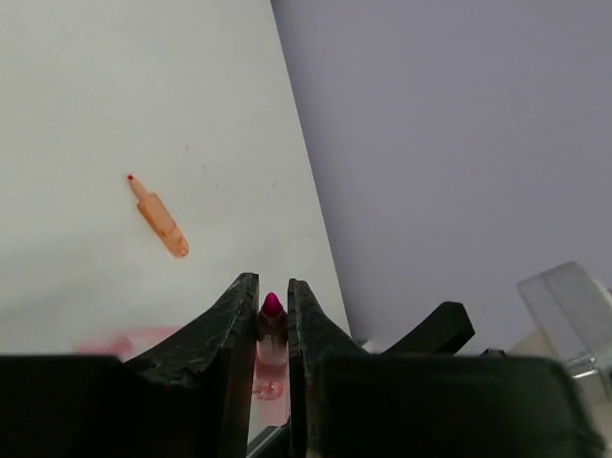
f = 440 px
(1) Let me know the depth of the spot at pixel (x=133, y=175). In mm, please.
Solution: 490 millimeters
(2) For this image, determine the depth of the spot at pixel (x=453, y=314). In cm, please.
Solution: 22.9 centimeters
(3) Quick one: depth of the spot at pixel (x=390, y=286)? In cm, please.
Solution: 81.9 centimeters
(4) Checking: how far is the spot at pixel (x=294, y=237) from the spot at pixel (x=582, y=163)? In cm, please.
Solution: 43.6 centimeters
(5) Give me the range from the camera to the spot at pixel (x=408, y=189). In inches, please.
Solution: 30.2 inches
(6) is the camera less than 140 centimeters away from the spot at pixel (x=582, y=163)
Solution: Yes
